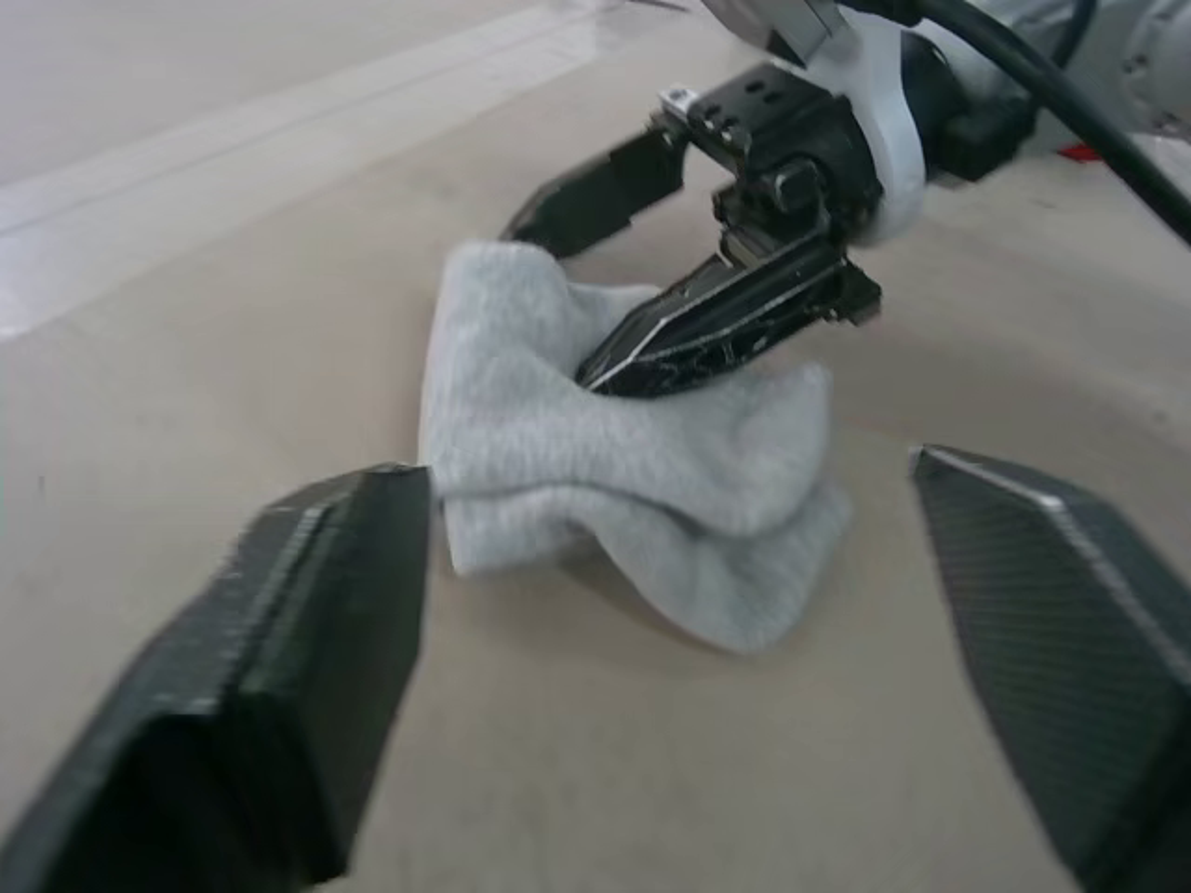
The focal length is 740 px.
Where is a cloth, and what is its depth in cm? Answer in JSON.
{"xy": [700, 488], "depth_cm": 16.6}
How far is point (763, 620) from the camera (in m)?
0.172
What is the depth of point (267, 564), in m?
0.067
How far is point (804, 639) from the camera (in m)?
0.174
